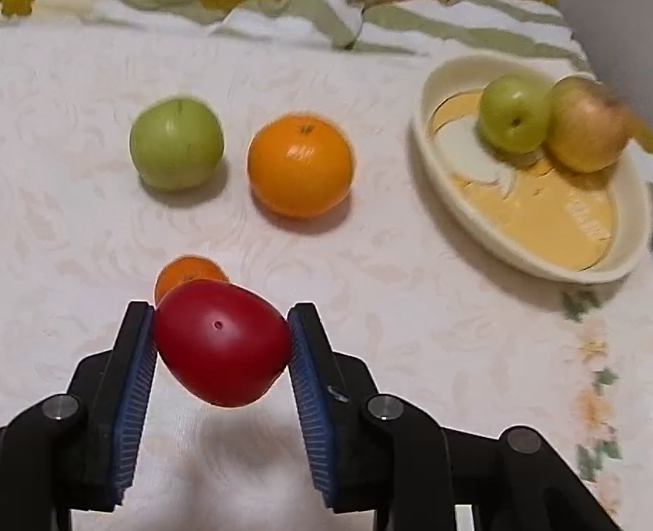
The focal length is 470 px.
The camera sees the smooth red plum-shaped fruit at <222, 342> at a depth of 10.5 centimeters.
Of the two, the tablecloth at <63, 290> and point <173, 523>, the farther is the tablecloth at <63, 290>.
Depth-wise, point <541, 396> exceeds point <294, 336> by 13.2 centimeters.
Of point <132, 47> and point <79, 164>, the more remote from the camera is point <132, 47>.
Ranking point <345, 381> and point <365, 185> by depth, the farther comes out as point <365, 185>.
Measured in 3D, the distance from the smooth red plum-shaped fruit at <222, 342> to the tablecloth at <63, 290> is 15.6 centimeters.
